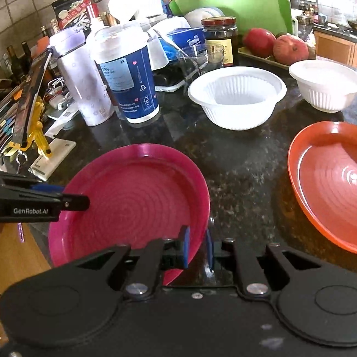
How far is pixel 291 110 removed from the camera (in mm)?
275

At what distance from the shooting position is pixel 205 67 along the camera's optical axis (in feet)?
1.035

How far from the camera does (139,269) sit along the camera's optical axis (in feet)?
0.223

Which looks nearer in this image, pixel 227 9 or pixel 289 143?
pixel 289 143

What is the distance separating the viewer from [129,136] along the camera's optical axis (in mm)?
314

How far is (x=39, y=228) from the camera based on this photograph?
23.7 cm

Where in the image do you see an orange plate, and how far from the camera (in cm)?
[349,189], 16.6 cm

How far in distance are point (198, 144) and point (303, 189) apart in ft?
0.471

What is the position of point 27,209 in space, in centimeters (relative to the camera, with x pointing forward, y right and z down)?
(12.9, -12.0, 2.4)

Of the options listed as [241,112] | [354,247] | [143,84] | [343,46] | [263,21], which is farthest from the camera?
[343,46]

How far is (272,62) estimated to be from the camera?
0.380 m

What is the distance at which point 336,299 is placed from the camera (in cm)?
3.8

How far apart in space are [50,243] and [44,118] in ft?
1.536

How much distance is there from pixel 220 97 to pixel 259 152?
0.374ft

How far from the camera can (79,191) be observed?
228 millimetres

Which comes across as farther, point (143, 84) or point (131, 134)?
point (131, 134)

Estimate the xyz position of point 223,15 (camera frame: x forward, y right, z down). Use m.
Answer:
(0.423, 0.109, -0.452)

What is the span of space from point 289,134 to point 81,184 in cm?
27.2

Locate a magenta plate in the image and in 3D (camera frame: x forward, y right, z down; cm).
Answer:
(138, 198), at (20.0, -4.0, 1.9)
